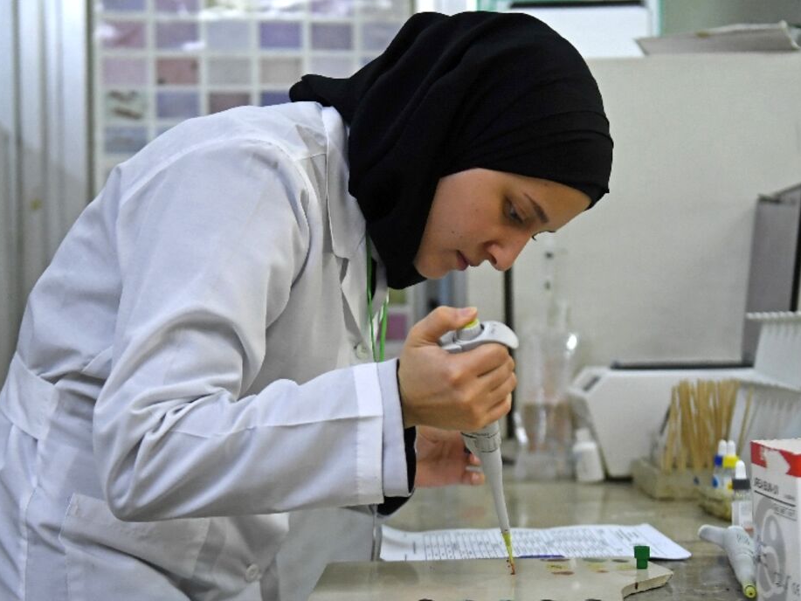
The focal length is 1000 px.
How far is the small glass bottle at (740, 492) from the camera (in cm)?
128.6
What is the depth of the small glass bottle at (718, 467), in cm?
162.0
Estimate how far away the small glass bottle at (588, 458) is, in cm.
203.3
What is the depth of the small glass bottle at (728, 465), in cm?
155.8
